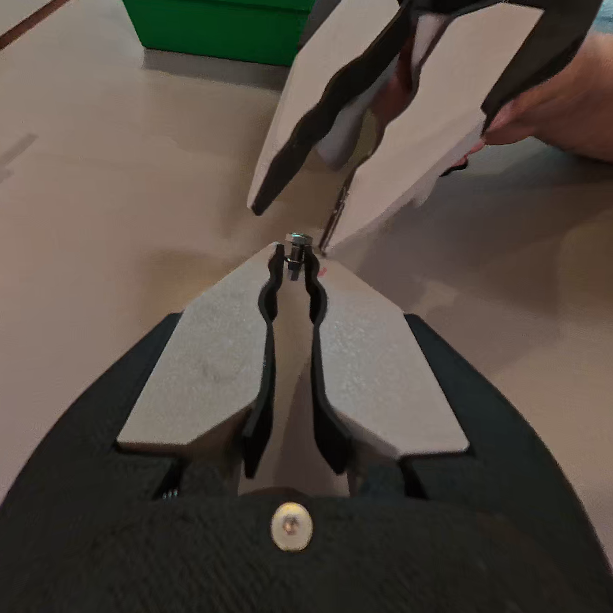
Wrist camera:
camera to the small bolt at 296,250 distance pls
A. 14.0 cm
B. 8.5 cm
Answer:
A
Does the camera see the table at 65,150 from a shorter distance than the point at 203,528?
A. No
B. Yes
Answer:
A
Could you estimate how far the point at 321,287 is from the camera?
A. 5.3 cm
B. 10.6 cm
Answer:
B
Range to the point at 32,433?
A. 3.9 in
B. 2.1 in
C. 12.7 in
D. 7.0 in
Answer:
D
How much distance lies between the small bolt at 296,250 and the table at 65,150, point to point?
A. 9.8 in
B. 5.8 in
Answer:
A
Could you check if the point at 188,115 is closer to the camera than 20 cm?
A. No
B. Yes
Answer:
A
